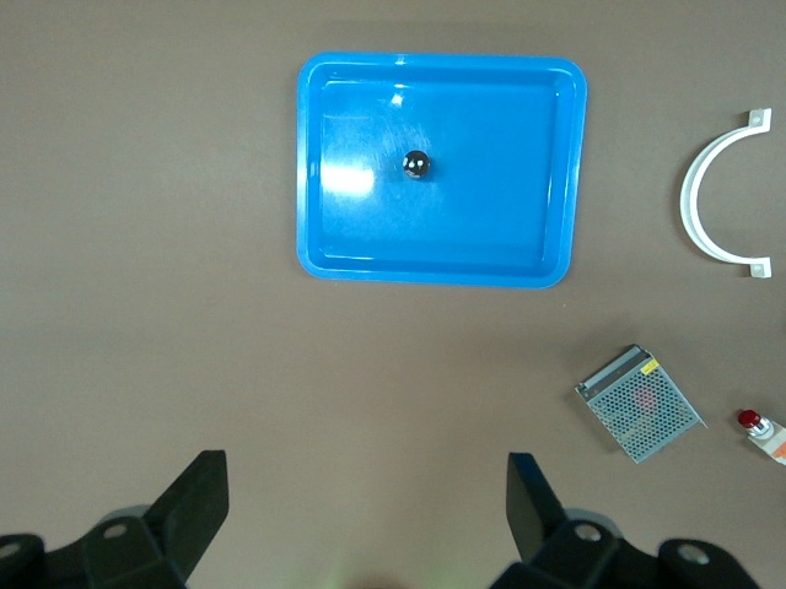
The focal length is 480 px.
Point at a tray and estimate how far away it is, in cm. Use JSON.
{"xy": [491, 221], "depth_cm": 59.6}
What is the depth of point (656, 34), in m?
0.549
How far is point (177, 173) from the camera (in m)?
0.603
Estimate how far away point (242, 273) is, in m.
0.623
